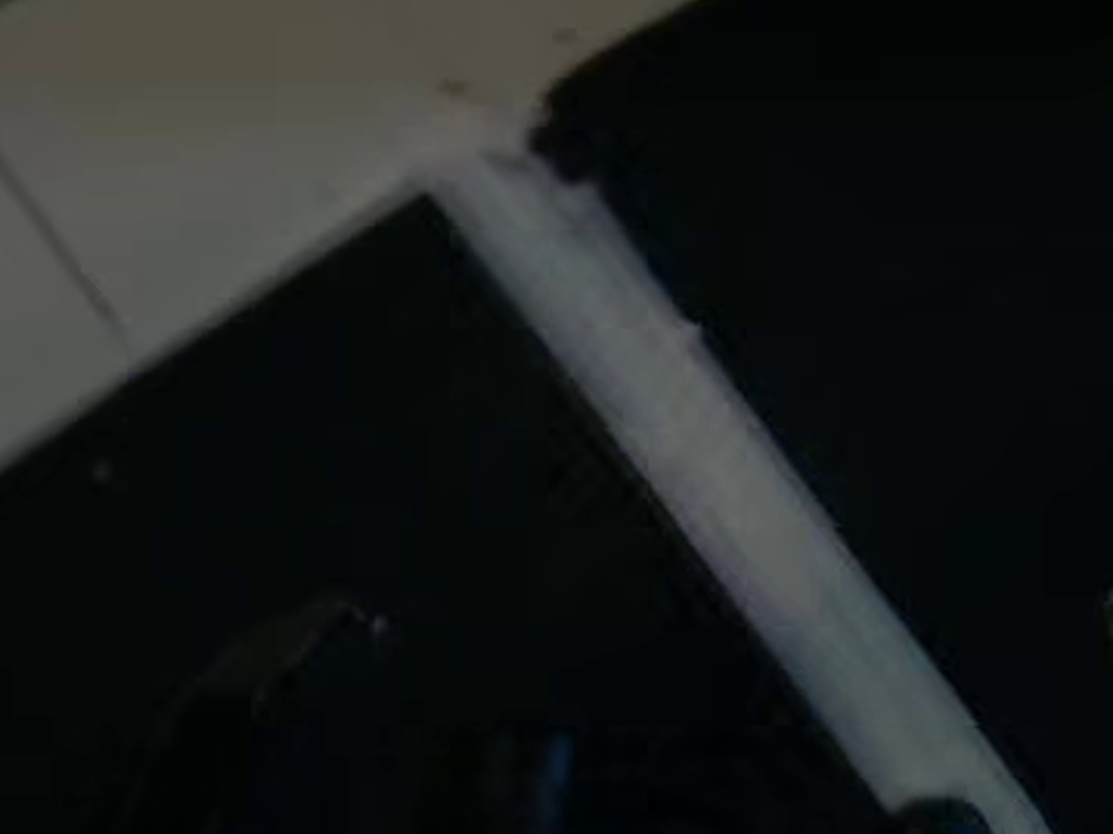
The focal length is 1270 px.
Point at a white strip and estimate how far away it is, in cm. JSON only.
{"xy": [742, 510], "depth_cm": 66.9}
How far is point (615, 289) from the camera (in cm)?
66.6
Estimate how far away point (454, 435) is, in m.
0.642
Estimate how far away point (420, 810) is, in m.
0.630
